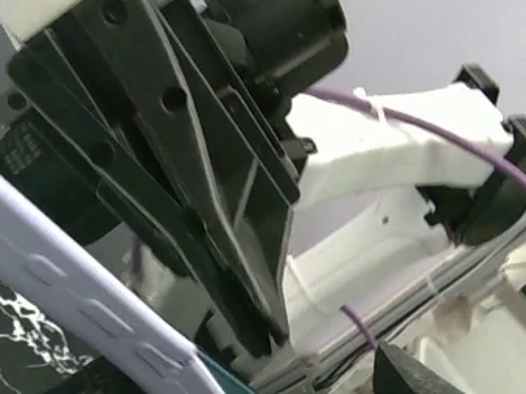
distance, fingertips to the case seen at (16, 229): 0.08 m.
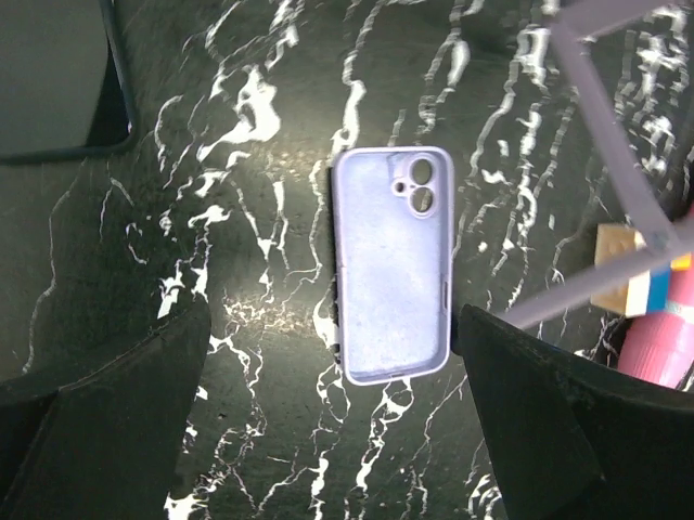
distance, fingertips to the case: 0.13 m.
